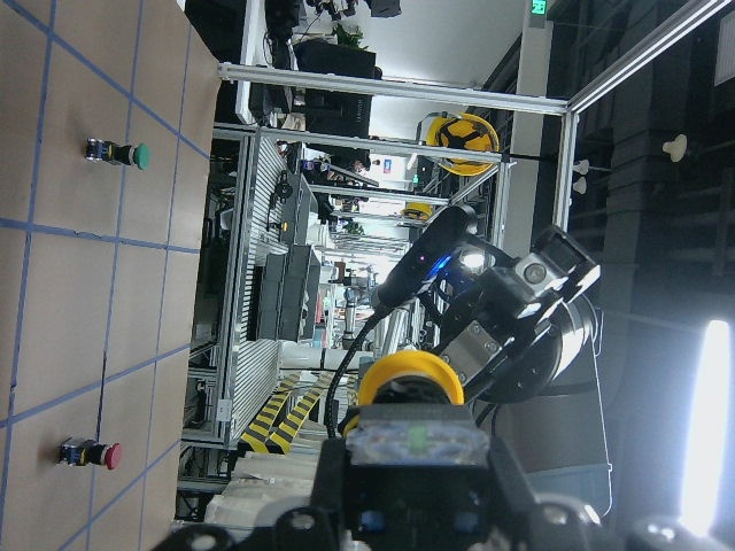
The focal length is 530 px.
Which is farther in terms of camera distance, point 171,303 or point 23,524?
point 171,303

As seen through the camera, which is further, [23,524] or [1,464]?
[23,524]

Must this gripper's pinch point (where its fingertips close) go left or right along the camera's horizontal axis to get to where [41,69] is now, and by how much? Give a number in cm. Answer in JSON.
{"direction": "left", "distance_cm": 41.3}

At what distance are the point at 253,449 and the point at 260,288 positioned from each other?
2.112 ft

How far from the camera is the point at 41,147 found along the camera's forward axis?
2.178 ft

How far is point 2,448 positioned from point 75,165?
37.9 cm

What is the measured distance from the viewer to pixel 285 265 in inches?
88.81

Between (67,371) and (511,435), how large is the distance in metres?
0.66

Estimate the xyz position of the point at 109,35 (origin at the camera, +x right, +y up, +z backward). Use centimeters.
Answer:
(-39.4, 36.7, -80.2)

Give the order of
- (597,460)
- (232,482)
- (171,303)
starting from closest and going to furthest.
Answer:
(597,460), (171,303), (232,482)

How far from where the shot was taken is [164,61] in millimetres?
1020

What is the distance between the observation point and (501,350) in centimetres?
26.1

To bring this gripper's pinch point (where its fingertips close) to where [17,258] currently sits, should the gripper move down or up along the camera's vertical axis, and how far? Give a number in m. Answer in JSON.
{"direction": "up", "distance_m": 0.080}

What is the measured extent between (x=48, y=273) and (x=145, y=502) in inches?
26.73

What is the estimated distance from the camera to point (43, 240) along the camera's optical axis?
2.251 feet

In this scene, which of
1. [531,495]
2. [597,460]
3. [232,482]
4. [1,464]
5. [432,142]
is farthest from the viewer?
[432,142]

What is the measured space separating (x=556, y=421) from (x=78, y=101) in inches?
28.77

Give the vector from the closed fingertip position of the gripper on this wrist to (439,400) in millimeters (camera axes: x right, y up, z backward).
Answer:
(10, 17, -16)

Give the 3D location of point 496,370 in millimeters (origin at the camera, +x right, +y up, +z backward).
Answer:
(62, -46, -263)

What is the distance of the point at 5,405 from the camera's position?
644mm

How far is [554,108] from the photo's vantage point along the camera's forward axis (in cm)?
144.9

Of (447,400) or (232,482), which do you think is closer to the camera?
(447,400)

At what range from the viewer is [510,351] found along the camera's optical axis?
0.865 feet

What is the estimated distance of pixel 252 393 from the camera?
7.705 feet

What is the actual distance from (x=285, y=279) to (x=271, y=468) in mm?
766

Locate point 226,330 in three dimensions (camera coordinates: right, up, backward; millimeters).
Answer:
(-519, -189, -1921)

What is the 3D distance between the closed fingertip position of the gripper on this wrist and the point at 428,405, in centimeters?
1.9
